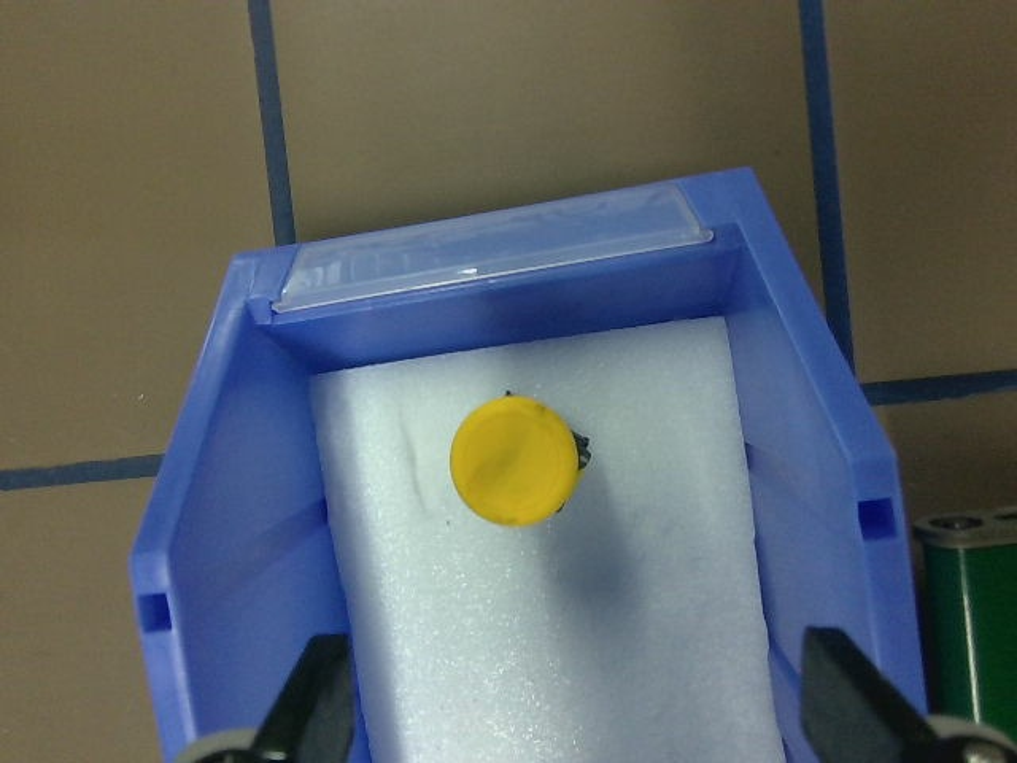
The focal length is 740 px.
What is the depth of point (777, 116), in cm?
31.2
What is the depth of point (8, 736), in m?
0.359
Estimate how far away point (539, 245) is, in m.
0.259
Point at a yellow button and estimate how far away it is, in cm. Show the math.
Pixel: (514, 461)
Opposite edges: (469, 416), (560, 507)
Span in the image = √((560 - 469)² + (507 - 416)²) = 129 px
Real span ≈ 3.8 cm
Distance from the camera = focal length · real span / span in the image = 740 · 3.8 / 129 = 21.8 cm
